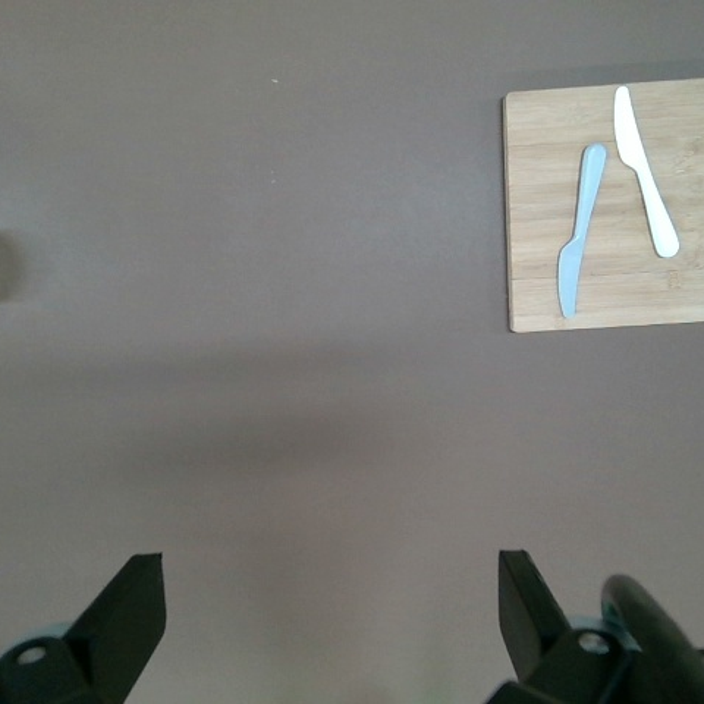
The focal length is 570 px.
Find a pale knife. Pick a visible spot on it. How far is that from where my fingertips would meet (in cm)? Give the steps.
Where the fingertips would meet: at (331, 561), depth ≈ 16.4 cm
Pale knife: at (663, 233), depth ≈ 57.8 cm
Forward = object depth - fingertip depth = 57.8 - 16.4 = 41.4 cm
Right of the fingertips ≈ 31.3 cm
Down from the fingertips ≈ -18.3 cm
Distance = √(forward² + right² + down²) = √(41.4² + 31.3² + (-18.3)²) = 55.0 cm
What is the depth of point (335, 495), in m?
0.633
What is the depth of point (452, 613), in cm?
65.2
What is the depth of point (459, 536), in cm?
63.8
